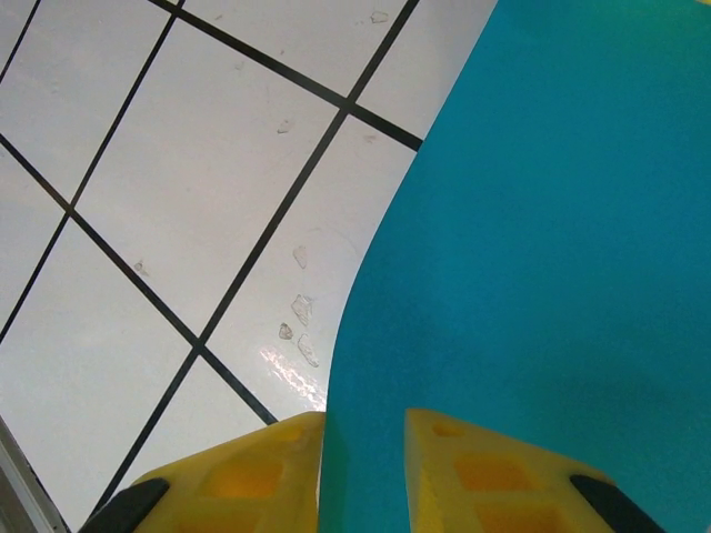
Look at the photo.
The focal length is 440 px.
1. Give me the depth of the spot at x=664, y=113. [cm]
It's 10.5 centimeters away.
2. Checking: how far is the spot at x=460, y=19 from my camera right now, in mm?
About 134 millimeters from the camera.
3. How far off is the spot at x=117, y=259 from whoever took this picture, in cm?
Looks like 18.4 centimeters.
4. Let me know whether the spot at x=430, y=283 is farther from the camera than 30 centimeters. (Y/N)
N
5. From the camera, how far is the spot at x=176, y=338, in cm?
16.6 centimeters from the camera.
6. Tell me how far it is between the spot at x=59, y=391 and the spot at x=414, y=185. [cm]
Straight line: 17.7 centimeters.
